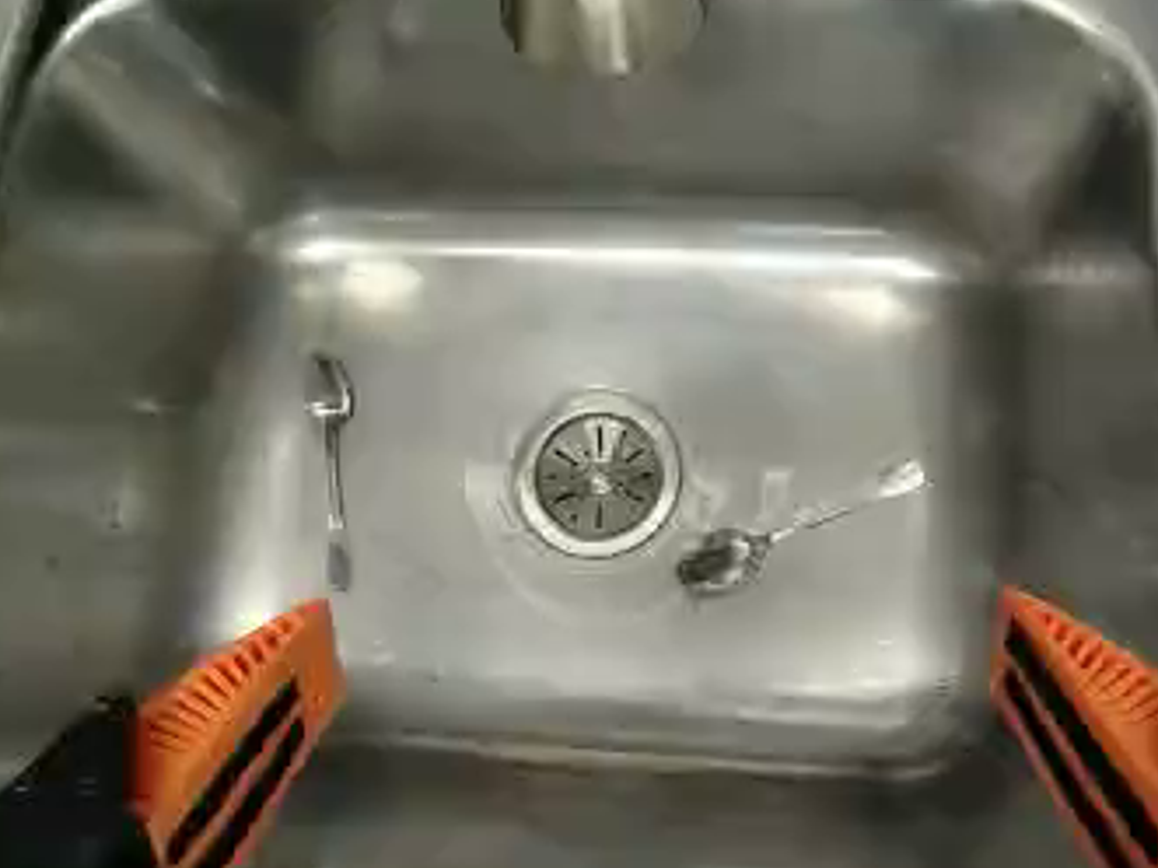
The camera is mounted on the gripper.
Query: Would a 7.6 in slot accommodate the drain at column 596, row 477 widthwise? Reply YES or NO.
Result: YES
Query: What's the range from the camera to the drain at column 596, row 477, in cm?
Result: Roughly 57.6 cm
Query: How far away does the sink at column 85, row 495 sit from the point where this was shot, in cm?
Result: Roughly 43.9 cm
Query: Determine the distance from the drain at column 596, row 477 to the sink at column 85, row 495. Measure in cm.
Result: Roughly 29.3 cm
